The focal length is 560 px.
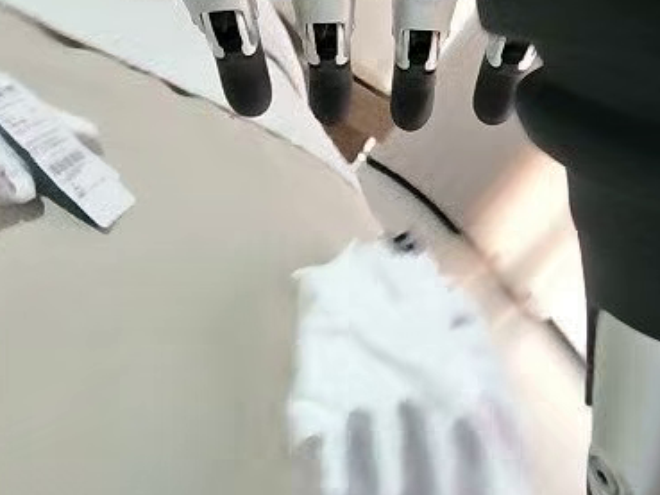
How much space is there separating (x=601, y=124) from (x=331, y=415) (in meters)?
0.211

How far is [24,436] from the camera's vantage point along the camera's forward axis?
0.189 meters

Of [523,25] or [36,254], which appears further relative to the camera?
[36,254]

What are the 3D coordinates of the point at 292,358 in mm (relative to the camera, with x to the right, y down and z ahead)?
(-19, 58, 297)

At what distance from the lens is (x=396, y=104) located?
0.165 m

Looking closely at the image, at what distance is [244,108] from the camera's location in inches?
6.28

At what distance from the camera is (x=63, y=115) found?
30.7cm

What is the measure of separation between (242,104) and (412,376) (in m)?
0.146

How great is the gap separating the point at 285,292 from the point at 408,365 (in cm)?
11.0

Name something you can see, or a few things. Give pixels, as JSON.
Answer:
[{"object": "long garment", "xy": [403, 453]}]

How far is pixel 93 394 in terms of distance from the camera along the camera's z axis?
21.4cm

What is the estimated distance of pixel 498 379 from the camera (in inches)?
9.98

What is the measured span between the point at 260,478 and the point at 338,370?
56mm

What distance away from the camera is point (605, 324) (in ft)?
0.215

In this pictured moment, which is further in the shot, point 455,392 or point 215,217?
point 215,217

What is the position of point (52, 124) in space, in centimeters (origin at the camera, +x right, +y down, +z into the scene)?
(-13.8, -6.3, 28.8)

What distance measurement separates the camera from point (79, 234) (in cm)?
26.6
